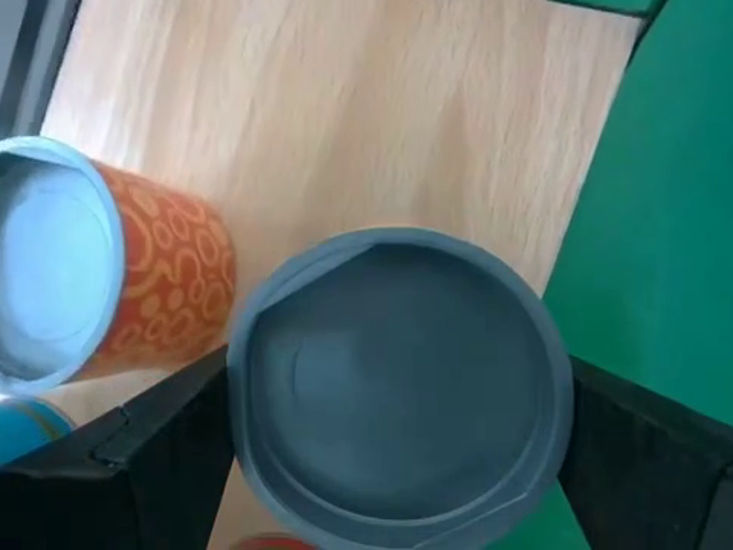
The wooden shelf at (355, 138): less than 20 cm from camera? Return a boolean. True
Where along the depth axis is the point at (165, 158), counting from the camera? 17 cm
please estimate depth for the orange-labelled can at (72, 268) 12 cm
Camera-to-point at (715, 451) range? 6 cm
Which of the point at (116, 402) or the point at (339, 326) is the shorter distance from the camera? The point at (339, 326)
In this picture, how far from the camera is the green mat at (721, 199)? 18 cm
Tell me the distance from the viewpoint to the point at (461, 339). 10 cm
So how far away from us is the point at (542, 420) in this picture? 9 cm
